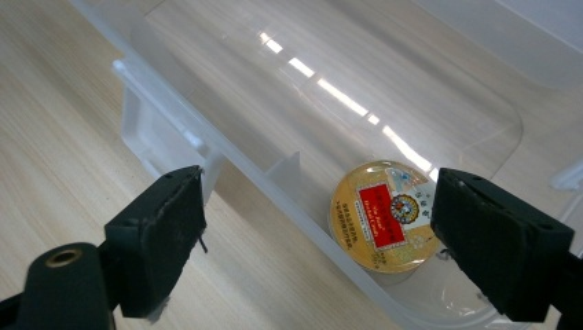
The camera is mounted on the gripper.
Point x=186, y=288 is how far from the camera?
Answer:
Somewhere near 20.4 cm.
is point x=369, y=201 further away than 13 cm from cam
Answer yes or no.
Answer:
Yes
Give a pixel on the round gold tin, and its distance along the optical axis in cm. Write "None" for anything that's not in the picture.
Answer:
x=384, y=217, 18.2 cm
